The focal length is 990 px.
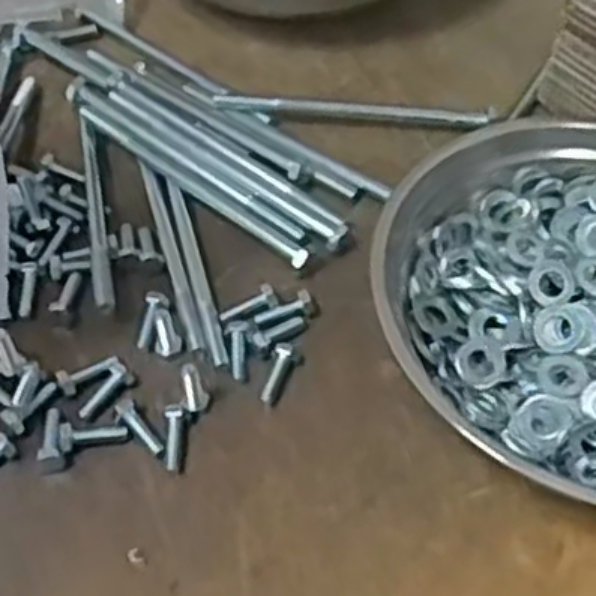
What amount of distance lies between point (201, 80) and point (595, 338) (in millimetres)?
297

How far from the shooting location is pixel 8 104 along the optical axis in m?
0.607

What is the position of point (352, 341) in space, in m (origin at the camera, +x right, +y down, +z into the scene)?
(0.028, 0.022, 0.503)

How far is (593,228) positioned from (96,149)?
0.286 metres

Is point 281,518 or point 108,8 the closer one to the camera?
point 281,518

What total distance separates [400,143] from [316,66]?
8.8 cm

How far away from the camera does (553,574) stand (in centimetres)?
42.2

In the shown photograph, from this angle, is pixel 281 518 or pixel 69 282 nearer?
pixel 281 518

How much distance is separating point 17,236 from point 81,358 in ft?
0.278

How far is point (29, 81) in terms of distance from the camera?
2.016 feet

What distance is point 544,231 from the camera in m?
0.499

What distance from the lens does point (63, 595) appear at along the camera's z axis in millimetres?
424

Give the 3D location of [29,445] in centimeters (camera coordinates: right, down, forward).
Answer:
(-12.3, 6.7, 46.2)

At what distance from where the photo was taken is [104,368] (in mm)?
482

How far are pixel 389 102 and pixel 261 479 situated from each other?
267mm

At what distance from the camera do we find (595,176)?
509 millimetres

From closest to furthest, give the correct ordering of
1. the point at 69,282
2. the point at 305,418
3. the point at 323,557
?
the point at 323,557 < the point at 305,418 < the point at 69,282

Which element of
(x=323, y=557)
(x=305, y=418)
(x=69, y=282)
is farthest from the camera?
(x=69, y=282)

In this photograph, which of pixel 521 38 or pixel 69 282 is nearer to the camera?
pixel 69 282

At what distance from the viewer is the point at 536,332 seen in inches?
18.66

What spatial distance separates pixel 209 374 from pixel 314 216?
0.114 meters

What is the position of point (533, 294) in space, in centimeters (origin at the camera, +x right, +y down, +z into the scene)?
(11.5, -0.1, 47.8)

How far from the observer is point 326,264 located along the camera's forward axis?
0.531 meters
